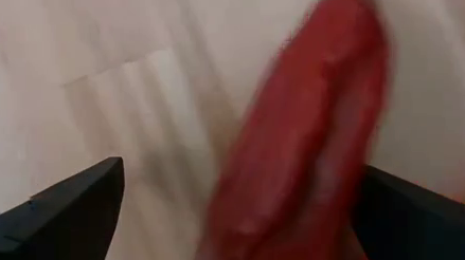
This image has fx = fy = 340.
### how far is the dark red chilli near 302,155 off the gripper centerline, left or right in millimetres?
For the dark red chilli near 302,155: 13 millimeters right.

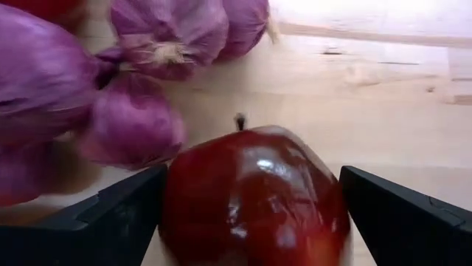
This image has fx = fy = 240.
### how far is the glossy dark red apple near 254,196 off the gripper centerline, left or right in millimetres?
For the glossy dark red apple near 254,196: 5 millimeters left.

